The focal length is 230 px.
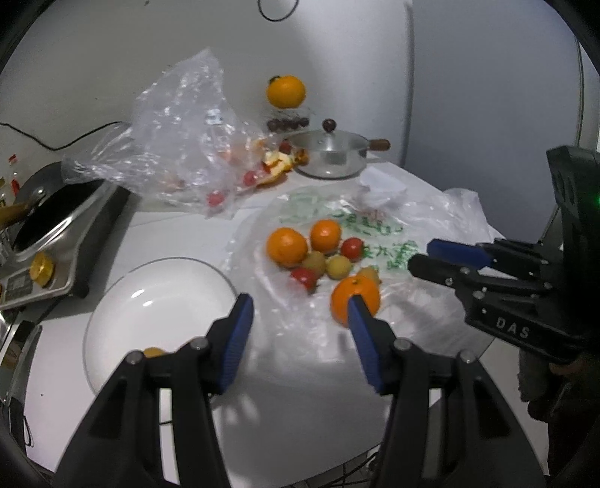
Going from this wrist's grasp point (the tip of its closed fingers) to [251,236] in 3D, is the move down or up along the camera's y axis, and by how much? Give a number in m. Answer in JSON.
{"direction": "up", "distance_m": 0.041}

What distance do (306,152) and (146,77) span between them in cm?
48.5

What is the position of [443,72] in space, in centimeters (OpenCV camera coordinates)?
(36.5, -42.7, 36.7)

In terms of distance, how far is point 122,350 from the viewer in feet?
0.525

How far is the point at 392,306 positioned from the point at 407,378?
0.527ft

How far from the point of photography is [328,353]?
17.2cm

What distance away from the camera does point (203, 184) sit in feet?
1.095

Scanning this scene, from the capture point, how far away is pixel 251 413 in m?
0.136

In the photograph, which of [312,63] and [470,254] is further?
[312,63]

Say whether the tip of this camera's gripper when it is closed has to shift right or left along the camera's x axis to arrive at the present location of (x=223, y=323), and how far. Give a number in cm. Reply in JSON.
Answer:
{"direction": "left", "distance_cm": 3.2}

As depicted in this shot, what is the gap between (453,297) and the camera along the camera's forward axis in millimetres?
197

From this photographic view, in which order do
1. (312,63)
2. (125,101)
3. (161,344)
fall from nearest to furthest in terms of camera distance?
(161,344) < (125,101) < (312,63)

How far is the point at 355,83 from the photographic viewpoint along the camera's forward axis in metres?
0.613

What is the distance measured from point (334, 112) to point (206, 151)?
0.510m

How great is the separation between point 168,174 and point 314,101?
19.77 inches

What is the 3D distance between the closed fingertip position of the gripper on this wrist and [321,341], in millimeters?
73

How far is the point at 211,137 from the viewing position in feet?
1.073

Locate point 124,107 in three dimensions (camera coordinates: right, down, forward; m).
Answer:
(-0.459, -0.356, 0.393)

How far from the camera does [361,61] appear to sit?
0.566 m

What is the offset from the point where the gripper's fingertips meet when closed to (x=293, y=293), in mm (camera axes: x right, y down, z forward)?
(-4, 11, 72)

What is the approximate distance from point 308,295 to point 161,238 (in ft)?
0.801

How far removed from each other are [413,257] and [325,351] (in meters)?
0.102

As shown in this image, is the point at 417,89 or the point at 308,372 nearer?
the point at 308,372

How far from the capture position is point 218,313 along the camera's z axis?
196mm

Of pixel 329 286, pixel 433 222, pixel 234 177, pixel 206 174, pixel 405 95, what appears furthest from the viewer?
pixel 405 95

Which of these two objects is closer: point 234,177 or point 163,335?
point 163,335

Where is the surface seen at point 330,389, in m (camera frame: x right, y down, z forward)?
(0.025, 0.113, 0.150)
